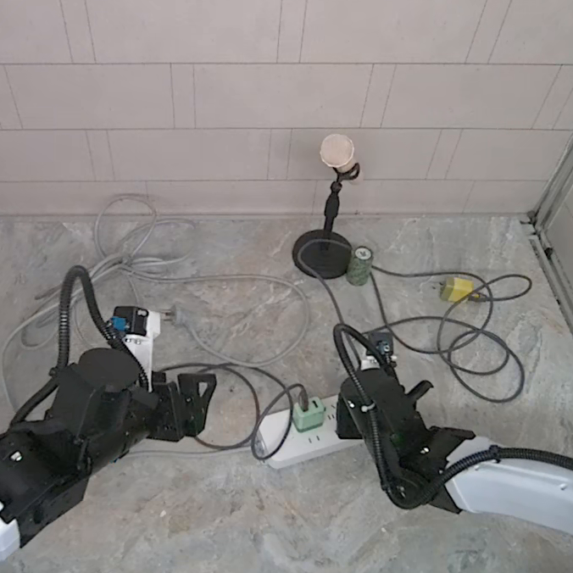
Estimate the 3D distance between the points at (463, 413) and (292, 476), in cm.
28.7
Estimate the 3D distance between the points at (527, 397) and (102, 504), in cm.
66.1
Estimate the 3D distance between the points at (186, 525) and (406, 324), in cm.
48.8
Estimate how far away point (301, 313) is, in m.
1.07
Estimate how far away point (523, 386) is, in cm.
97.7
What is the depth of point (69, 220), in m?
1.20
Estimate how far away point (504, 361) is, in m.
1.01
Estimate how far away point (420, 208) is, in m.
1.24
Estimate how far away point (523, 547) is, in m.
0.83
